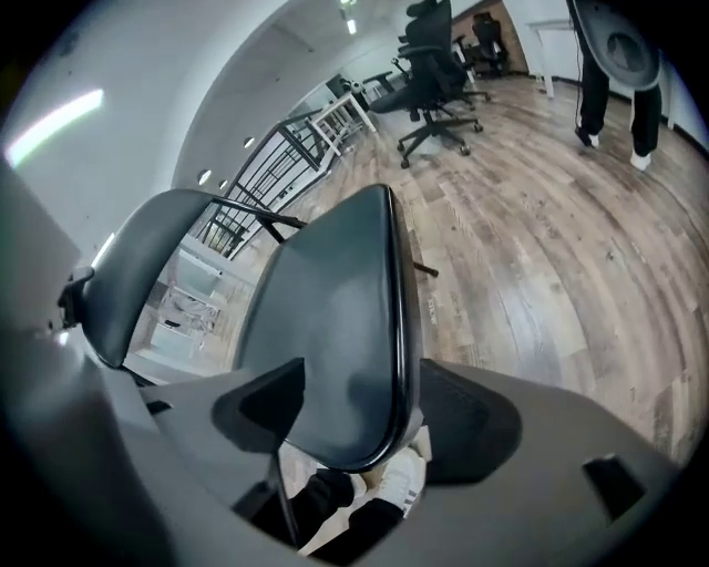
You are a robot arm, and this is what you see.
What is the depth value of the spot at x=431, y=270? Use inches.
22 in
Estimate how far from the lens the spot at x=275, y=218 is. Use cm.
40 cm
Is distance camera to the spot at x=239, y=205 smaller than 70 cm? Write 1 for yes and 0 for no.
1
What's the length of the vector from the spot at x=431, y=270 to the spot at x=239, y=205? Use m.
0.63 m
